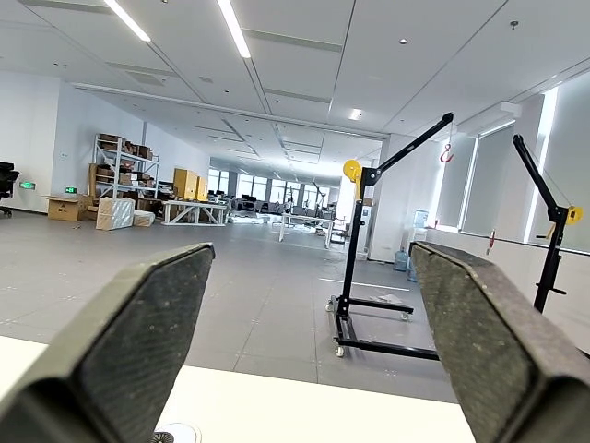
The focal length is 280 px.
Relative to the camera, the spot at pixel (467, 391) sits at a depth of 7 cm.
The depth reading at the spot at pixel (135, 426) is 6 cm.
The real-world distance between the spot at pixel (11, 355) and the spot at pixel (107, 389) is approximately 52 cm.
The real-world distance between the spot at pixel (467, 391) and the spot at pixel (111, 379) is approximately 8 cm.
